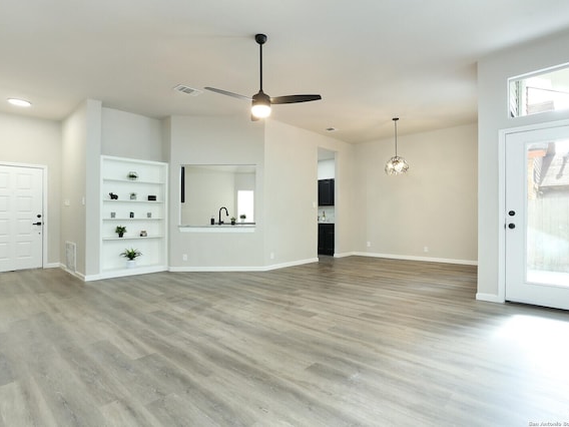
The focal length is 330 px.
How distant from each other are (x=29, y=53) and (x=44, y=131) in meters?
3.28

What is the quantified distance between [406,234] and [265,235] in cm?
366

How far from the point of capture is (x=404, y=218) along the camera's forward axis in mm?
7937

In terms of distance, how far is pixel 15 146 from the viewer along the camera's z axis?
6351mm

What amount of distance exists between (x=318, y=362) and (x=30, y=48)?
4.51 meters

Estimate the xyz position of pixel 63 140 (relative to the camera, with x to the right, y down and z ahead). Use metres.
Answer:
(-4.41, -1.45, 6.73)

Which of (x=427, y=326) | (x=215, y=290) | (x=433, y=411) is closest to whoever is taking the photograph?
(x=433, y=411)

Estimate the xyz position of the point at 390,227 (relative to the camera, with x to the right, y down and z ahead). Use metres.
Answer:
(2.65, 0.34, 8.19)

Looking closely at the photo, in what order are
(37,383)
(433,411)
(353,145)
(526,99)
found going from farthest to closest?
(353,145) → (526,99) → (37,383) → (433,411)

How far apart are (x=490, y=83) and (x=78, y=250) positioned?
21.9 feet

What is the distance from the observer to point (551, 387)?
1970 mm

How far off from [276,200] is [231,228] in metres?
1.03

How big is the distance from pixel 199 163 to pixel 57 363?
4305 mm

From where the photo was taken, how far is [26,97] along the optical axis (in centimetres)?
540

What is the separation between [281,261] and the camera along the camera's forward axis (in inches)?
261

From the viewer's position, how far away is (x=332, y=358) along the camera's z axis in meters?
2.46

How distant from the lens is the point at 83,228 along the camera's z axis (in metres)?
5.59

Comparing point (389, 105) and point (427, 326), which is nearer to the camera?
point (427, 326)

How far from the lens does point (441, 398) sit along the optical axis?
1.88m

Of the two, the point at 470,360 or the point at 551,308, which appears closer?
the point at 470,360

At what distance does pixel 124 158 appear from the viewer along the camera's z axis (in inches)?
229

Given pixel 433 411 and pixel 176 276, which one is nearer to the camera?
pixel 433 411

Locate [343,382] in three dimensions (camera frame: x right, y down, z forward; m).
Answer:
(0.38, 1.08, 2.10)
